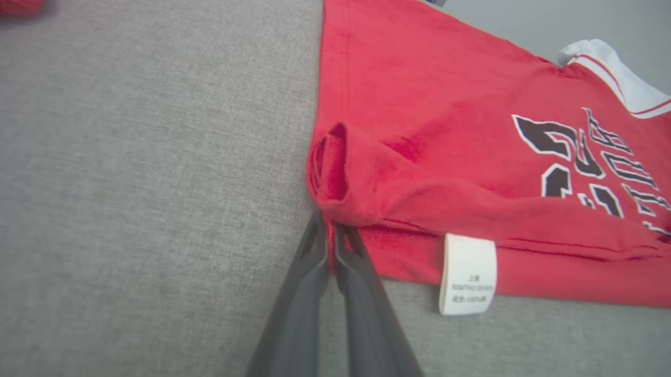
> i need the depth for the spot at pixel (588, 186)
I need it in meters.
Maybe 0.160 m.
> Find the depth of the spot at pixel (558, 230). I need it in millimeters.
The depth is 120 mm.
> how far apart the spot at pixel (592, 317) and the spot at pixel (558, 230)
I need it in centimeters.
I get 4.9 cm.
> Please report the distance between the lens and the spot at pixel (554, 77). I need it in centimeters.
23.2 cm, roughly.
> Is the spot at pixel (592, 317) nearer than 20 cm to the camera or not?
Yep.
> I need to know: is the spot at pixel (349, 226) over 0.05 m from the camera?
Yep.
